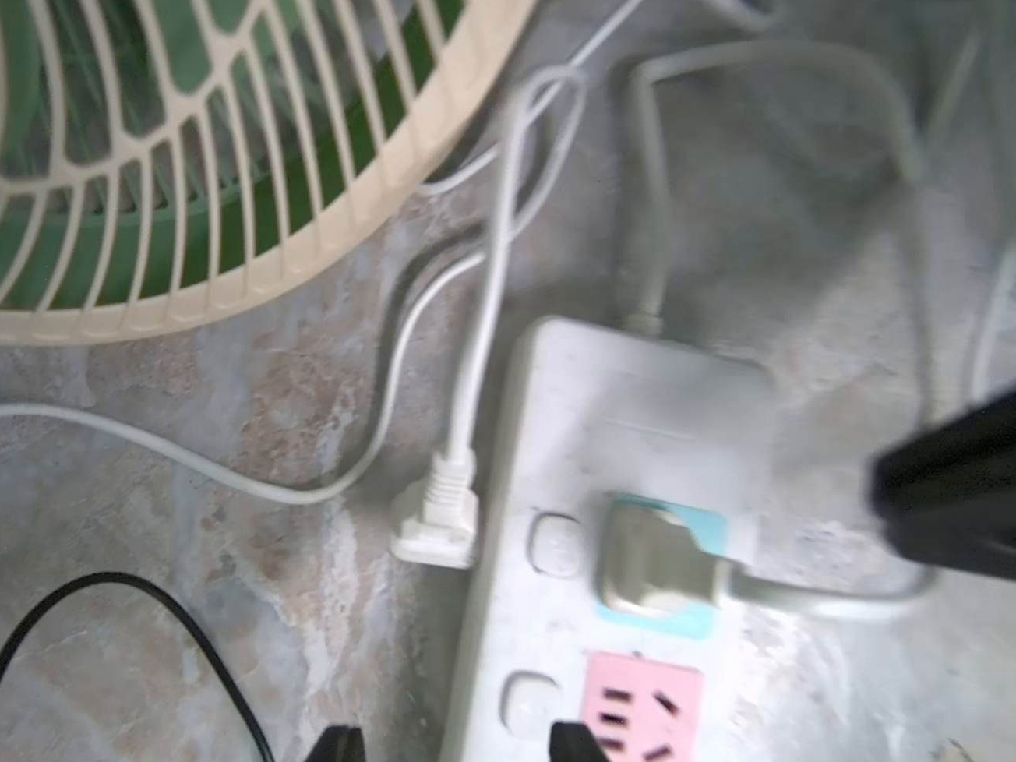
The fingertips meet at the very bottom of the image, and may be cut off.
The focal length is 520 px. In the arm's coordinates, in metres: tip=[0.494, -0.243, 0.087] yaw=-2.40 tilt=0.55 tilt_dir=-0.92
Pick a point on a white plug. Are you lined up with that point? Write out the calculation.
White plug: pixel (436, 511)
Spot straight below the gripper: (445, 635)
Offset right in the image ≈ -0.003 m
Offset up in the image ≈ 0.038 m
Image right, in the arm's axes = (cos(yaw), sin(yaw)) = (cos(-2.40), sin(-2.40)) = (-0.737, -0.675)
Image up, in the arm's axes = (-sin(yaw), cos(yaw)) = (0.675, -0.737)
Move = offset right × image right + offset up × image up = -0.003 × (-0.737, -0.675) + 0.038 × (0.675, -0.737) = (0.028, -0.026) m
Goal = tip + move = (0.494, -0.243) + (0.028, -0.026) = (0.522, -0.269) m
Distance to move = √(0.028² + (-0.026)²) = 0.038 m
Lined up (within 0.02 m)? 0.038 ≥ 0.02, so no
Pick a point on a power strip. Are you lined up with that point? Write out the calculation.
Power strip: pixel (639, 420)
Spot straight below the gripper: (445, 635)
Offset right in the image ≈ 0.053 m
Offset up in the image ≈ 0.062 m
Image right, in the arm's axes = (cos(yaw), sin(yaw)) = (cos(-2.40), sin(-2.40)) = (-0.737, -0.675)
Image up, in the arm's axes = (-sin(yaw), cos(yaw)) = (0.675, -0.737)
Move = offset right × image right + offset up × image up = 0.053 × (-0.737, -0.675) + 0.062 × (0.675, -0.737) = (0.003, -0.081) m
Goal = tip + move = (0.494, -0.243) + (0.003, -0.081) = (0.497, -0.324) m
Distance to move = √(0.003² + (-0.081)²) = 0.081 m
Lined up (within 0.02 m)? 0.081 ≥ 0.02, so no
